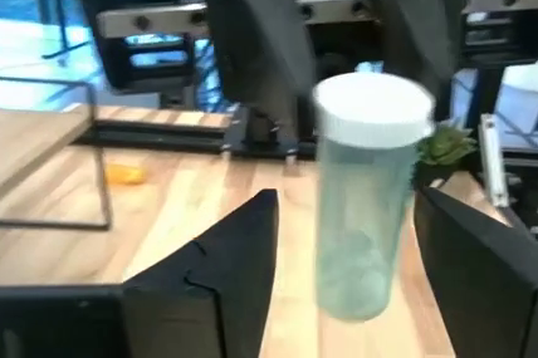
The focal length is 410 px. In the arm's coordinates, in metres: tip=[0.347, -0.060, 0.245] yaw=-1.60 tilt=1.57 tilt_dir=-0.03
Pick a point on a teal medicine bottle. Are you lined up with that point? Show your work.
Teal medicine bottle: pixel (365, 220)
Where the gripper would land if lowered straight down: (345, 206)
Error right in the picture ≈ 0.003 m
Error up in the picture ≈ -0.018 m
Picture right, in the arm's axes = (cos(yaw), sin(yaw)) = (cos(-1.60), sin(-1.60)) = (-0.029, -1.000)
Picture up, in the arm's axes = (-sin(yaw), cos(yaw)) = (1.000, -0.029)
Move = error right * picture right + error up * picture up = 0.003 * (-0.029, -1.000) + (-0.018) * (1.000, -0.029) = (-0.018, -0.002) m
Goal = tip + move = (0.347, -0.060) + (-0.018, -0.002) = (0.329, -0.062) m
Length of the move = sqrt((-0.018)^2 + (-0.002)^2) = 0.018 m
Lined up (within 0.02 m)? 0.018 < 0.02, so yes
